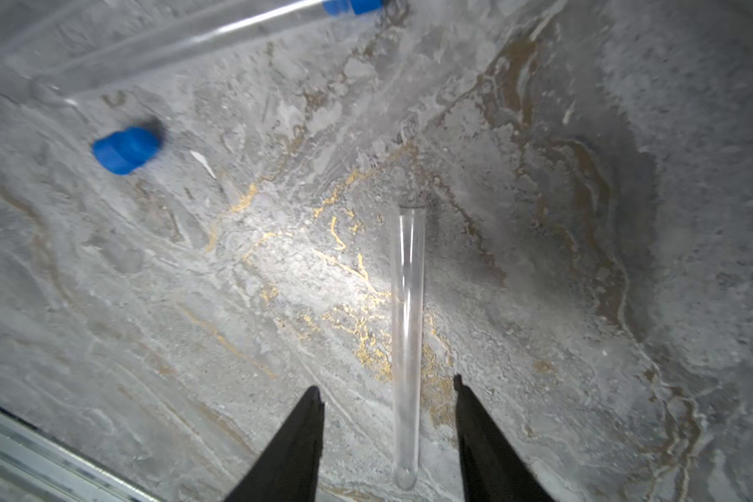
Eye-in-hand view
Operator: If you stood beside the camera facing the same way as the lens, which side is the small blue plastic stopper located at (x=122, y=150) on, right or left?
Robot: left
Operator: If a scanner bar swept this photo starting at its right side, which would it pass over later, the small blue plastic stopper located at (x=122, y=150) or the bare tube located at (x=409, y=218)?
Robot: the small blue plastic stopper
